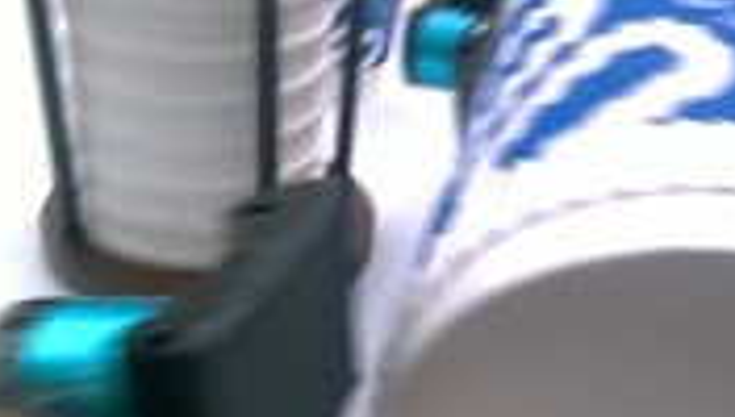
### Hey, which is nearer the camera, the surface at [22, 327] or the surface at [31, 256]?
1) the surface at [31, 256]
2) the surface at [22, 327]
2

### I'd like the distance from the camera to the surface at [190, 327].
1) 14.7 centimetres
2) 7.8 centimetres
2

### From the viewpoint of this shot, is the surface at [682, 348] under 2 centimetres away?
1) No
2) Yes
1

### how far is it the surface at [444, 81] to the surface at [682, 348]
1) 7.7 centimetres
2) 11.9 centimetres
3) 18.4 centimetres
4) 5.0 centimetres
2

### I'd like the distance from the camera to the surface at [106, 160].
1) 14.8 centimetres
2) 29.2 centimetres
2

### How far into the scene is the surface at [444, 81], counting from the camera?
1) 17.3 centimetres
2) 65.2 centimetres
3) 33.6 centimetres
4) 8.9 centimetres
1

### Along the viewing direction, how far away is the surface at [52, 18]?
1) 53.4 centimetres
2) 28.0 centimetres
2

